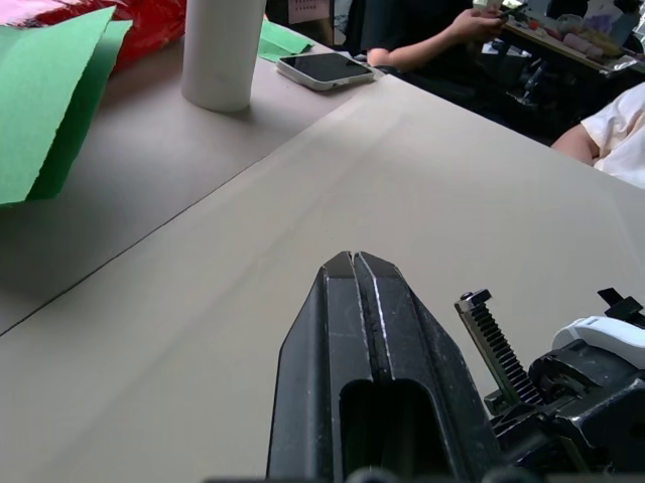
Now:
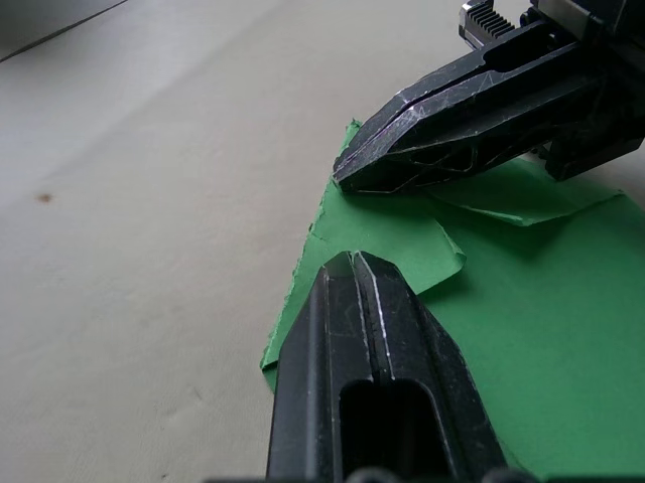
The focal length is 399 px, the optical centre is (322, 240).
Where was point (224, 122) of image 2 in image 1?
[229, 364]
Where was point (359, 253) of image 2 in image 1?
on the gripper
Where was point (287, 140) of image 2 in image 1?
hidden
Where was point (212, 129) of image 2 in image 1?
[218, 371]
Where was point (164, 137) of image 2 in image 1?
[178, 377]
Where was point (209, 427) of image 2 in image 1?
out of view
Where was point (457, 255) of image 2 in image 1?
out of view
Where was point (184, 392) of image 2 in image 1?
out of view
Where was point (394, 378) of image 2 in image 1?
on the gripper
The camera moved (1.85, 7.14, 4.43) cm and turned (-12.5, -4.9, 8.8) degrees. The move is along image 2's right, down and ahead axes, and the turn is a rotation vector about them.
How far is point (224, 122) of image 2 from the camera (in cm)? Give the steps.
Same point in image 1: (229, 364)
Lens distortion: small
With the camera's turn undone = (229, 364) rotated by (12.5, 4.9, -8.8) degrees = (280, 282)
Parallax in y = 282 - 122 = 160 px
Pixels from centre = 282 - 240 = 42 px
Depth = (focal length · move down - pixels from centre · move ahead) / parallax = (399 · 7.14 - 42 · 4.43) / 160 = (2848.86 - 186.06) / 160 = 2662.8 / 160 = 16.6 cm
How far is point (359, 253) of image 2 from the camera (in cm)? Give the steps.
Same point in image 1: it moves with the camera, so can't triangulate
Estimated depth ≈ 9.3 cm
